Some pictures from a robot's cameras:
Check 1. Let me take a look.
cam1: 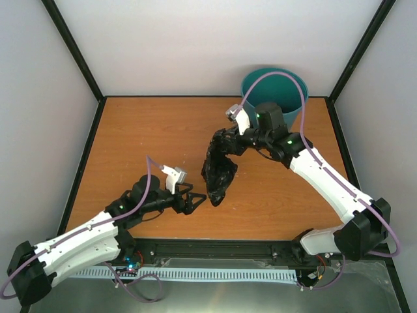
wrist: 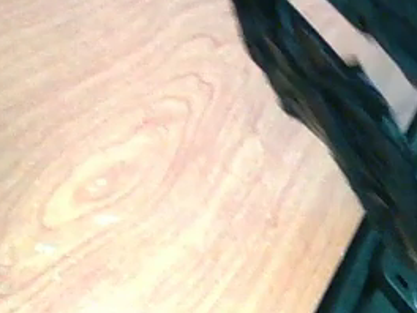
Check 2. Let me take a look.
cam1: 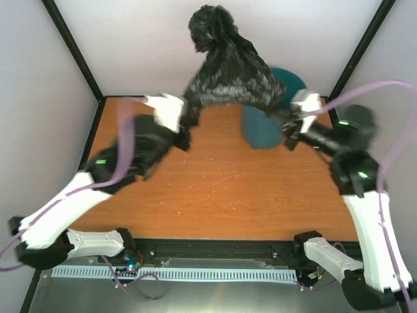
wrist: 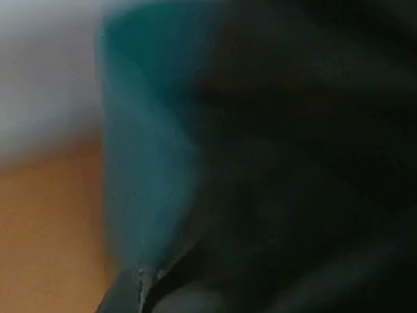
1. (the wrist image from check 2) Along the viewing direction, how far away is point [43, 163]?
Approximately 66.4 centimeters
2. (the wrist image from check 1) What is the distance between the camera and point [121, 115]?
Approximately 33.6 centimeters
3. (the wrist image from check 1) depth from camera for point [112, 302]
Approximately 28.2 centimeters
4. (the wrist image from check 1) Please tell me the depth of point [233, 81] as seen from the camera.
Approximately 41.1 centimeters
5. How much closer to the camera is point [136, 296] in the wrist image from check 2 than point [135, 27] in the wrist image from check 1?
29.5 centimeters
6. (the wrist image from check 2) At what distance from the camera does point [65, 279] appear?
Approximately 57.3 centimeters
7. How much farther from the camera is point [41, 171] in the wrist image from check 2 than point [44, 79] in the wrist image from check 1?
34.2 centimeters
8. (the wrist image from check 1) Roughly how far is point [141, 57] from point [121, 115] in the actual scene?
Approximately 4.9 centimeters
